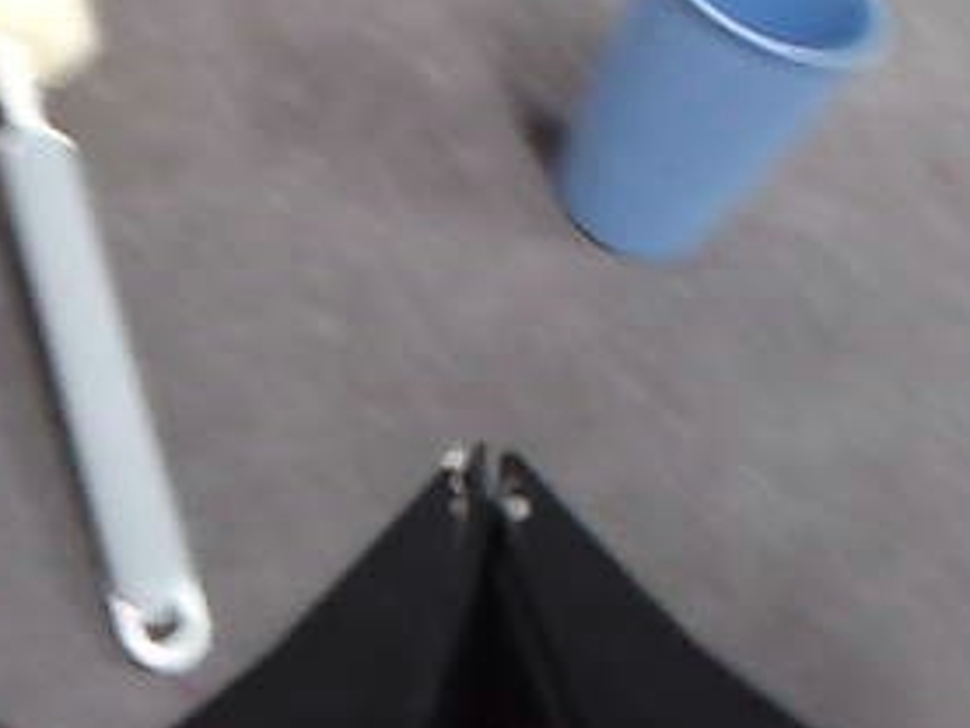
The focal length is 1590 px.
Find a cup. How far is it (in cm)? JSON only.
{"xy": [656, 117], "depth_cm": 51.3}
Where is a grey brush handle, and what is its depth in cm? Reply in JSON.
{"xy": [159, 607], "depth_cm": 37.6}
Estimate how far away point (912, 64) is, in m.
0.733
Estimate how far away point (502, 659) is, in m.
0.108
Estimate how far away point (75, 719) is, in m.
0.359
